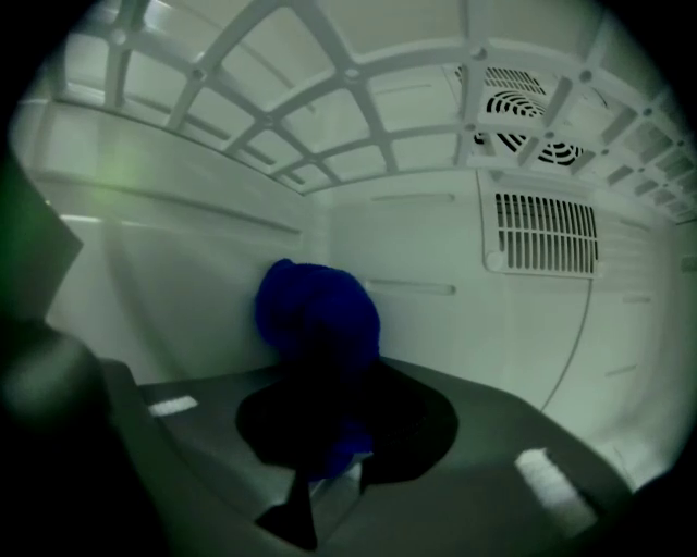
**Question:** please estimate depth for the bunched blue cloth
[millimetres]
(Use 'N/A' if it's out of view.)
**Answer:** Around 87 millimeters.

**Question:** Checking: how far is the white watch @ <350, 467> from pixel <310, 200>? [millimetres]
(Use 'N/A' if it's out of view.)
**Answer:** N/A

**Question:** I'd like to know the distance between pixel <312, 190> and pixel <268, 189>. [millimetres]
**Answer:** Around 32 millimeters.

